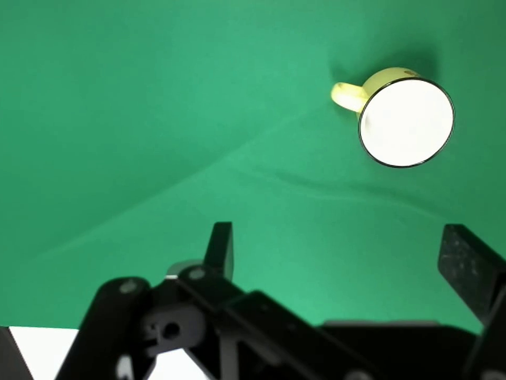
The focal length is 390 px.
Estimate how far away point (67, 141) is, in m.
0.542
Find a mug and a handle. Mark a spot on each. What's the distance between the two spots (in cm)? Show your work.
Mug: at (401, 104), depth ≈ 38.9 cm
Handle: at (350, 96), depth ≈ 40.5 cm
Difference across the image ≈ 5.0 cm
Depth difference = 40.5 - 38.9 = 1.6 cm
Distance = √(difference across the image² + depth difference²) = √(5.0² + 1.6²) = 5.2 cm
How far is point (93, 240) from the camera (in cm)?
62.5
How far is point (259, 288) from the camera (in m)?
0.646
